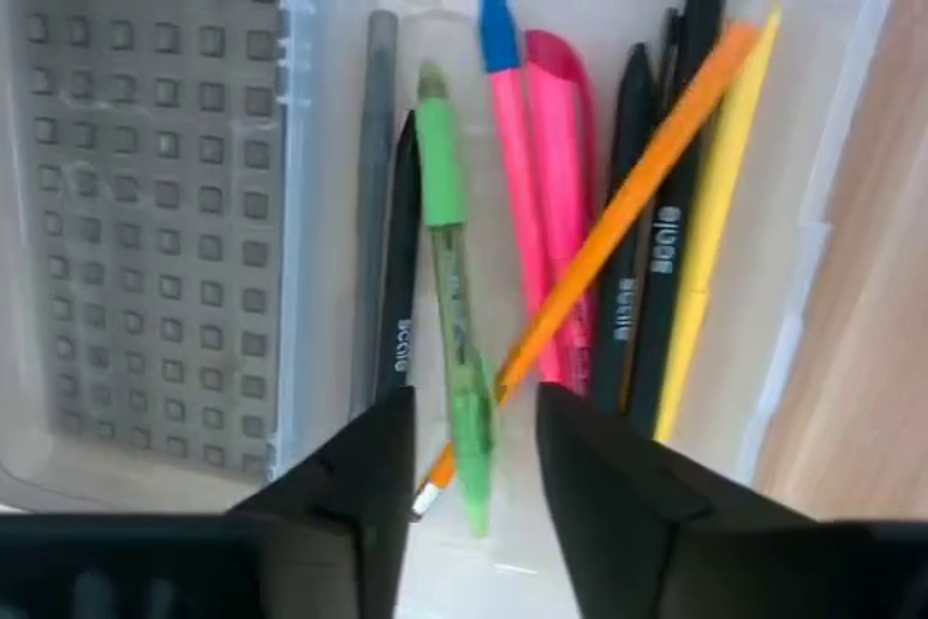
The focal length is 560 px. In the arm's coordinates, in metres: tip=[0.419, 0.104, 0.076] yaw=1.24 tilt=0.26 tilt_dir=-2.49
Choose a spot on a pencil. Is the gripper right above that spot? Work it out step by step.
Pencil: at (696, 104)
Spot straight below the gripper: (511, 328)
Gap right in the picture ≈ 0.045 m
Gap up in the picture ≈ 0.063 m
Picture right, in the arm's axes = (cos(yaw), sin(yaw)) = (cos(1.24), sin(1.24)) = (0.325, 0.946)
Picture up, in the arm's axes = (-sin(yaw), cos(yaw)) = (-0.946, 0.325)
Move = gap right × picture right + gap up × picture up = 0.045 × (0.325, 0.946) + 0.063 × (-0.946, 0.325) = (-0.045, 0.063) m
New position = tip + move = (0.419, 0.104) + (-0.045, 0.063) = (0.374, 0.167) m
Length of the move = √((-0.045)² + 0.063²) = 0.077 m
Lined up (within 0.02 m)? 0.077 ≥ 0.02, so no
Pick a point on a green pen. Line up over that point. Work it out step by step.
Green pen: at (437, 136)
Spot straight below the gripper: (511, 328)
Gap right in the picture ≈ -0.021 m
Gap up in the picture ≈ 0.059 m
Picture right, in the arm's axes = (cos(yaw), sin(yaw)) = (cos(1.24), sin(1.24)) = (0.325, 0.946)
Picture up, in the arm's axes = (-sin(yaw), cos(yaw)) = (-0.946, 0.325)
Move = gap right × picture right + gap up × picture up = -0.021 × (0.325, 0.946) + 0.059 × (-0.946, 0.325) = (-0.063, -0.001) m
New position = tip + move = (0.419, 0.104) + (-0.063, -0.001) = (0.356, 0.103) m
Length of the move = √((-0.063)² + (-0.001)²) = 0.063 m
Lined up before the move (within 0.02 m)? 0.063 ≥ 0.02, so no
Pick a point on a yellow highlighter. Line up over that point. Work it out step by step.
Yellow highlighter: at (739, 105)
Spot straight below the gripper: (511, 328)
Gap right in the picture ≈ 0.058 m
Gap up in the picture ≈ 0.064 m
Picture right, in the arm's axes = (cos(yaw), sin(yaw)) = (cos(1.24), sin(1.24)) = (0.325, 0.946)
Picture up, in the arm's axes = (-sin(yaw), cos(yaw)) = (-0.946, 0.325)
Move = gap right × picture right + gap up × picture up = 0.058 × (0.325, 0.946) + 0.064 × (-0.946, 0.325) = (-0.042, 0.076) m
New position = tip + move = (0.419, 0.104) + (-0.042, 0.076) = (0.377, 0.180) m
Length of the move = √((-0.042)² + 0.076²) = 0.087 m
Lined up before the move (within 0.02 m)? 0.087 ≥ 0.02, so no
